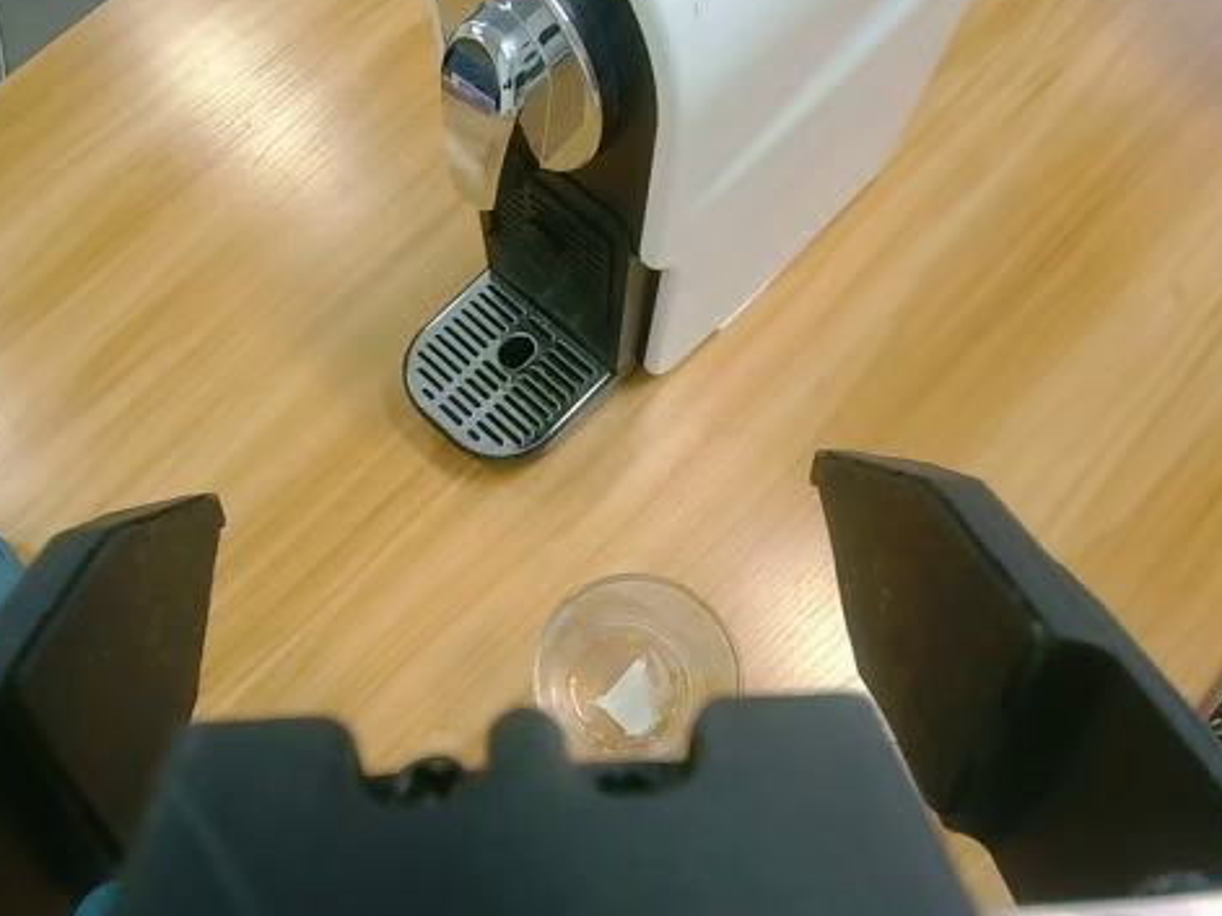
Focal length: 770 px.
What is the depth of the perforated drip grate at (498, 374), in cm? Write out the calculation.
Actual size ≈ 8.0 cm
Edge pixels: (439, 315), (554, 431)
Apparent size = √((554 - 439)² + (431 - 315)²) = 163 px
Distance from the camera = focal length × actual size / apparent size = 770 × 8.0 / 163 = 37.8 cm
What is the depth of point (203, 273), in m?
0.414
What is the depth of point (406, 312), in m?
0.400
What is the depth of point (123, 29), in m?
0.461
